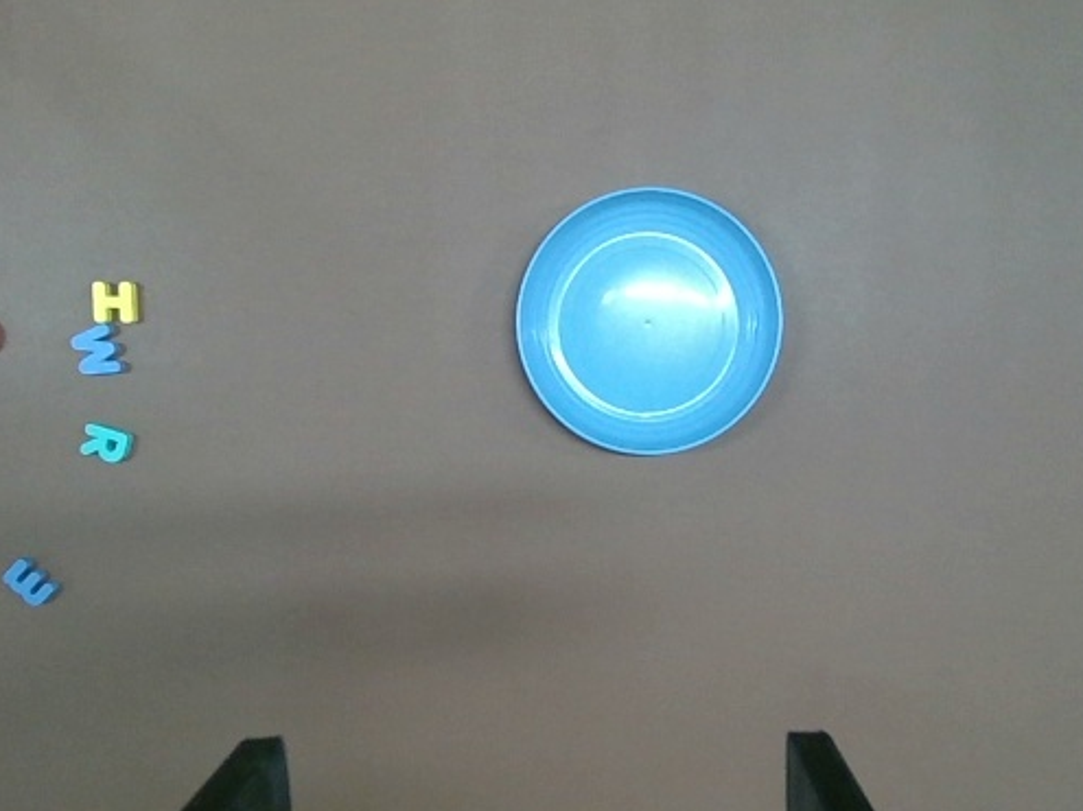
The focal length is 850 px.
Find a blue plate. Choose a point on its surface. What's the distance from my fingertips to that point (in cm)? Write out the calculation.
Where the fingertips would meet: pixel (539, 746), depth ≈ 16.4 cm
Blue plate: pixel (650, 320), depth ≈ 64.6 cm
Forward = object depth − fingertip depth = 64.6 − 16.4 = 48.2 cm
Right of the fingertips ≈ 5.3 cm
Down from the fingertips ≈ -15.0 cm
Straight-line distance = √(forward² + right² + down²) = √(48.2² + 5.3² + (-15.0)²) = 50.8 cm
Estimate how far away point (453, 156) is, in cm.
64.1
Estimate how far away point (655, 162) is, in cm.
64.1
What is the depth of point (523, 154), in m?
0.641
